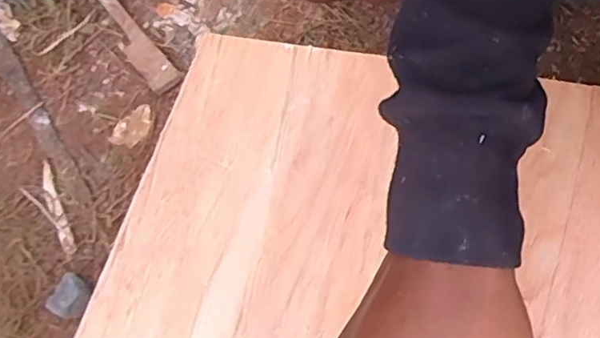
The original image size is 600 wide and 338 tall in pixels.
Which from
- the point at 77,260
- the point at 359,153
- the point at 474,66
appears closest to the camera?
the point at 474,66

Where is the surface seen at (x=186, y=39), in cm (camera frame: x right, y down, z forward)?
(-13.3, -15.8, 72.4)

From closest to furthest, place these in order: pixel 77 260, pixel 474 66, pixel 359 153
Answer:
pixel 474 66 < pixel 359 153 < pixel 77 260

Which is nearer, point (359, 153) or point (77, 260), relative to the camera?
point (359, 153)

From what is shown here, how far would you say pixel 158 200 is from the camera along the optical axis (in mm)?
429

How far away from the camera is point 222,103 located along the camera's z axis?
44.6 centimetres

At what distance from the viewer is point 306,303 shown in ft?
1.24

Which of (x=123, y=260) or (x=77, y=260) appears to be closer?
(x=123, y=260)

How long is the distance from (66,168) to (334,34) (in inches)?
13.36

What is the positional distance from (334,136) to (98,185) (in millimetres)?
382

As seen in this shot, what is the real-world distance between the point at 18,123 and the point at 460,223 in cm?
68.3

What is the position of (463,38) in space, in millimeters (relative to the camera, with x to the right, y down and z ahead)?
(63, -50, 210)

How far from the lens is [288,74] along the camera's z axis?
0.44 m

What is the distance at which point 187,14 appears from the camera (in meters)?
0.73

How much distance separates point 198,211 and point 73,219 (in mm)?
334

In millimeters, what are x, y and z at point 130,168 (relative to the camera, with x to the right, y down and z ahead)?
(-185, -3, 701)

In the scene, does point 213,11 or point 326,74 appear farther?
point 213,11

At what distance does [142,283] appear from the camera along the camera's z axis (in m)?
0.41

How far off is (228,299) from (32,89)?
0.50m

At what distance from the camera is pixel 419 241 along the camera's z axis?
21.3 centimetres

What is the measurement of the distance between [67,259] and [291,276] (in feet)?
1.25

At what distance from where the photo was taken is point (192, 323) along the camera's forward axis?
39.2 centimetres

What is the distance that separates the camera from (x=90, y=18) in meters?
0.78
